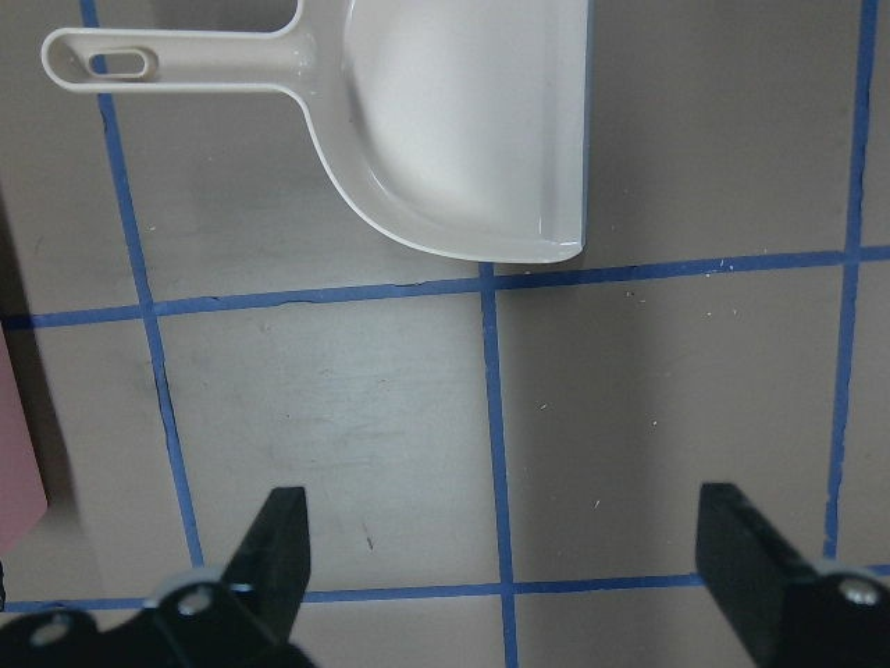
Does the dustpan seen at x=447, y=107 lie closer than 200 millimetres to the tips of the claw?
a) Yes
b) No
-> b
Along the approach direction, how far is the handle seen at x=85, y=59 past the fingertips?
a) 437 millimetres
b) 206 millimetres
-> b
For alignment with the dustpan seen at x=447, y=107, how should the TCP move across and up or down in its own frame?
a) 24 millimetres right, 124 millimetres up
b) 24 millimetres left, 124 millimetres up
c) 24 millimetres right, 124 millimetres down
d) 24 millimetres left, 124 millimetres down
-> b
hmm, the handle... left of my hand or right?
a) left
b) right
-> a
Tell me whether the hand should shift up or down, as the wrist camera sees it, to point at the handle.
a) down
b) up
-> b
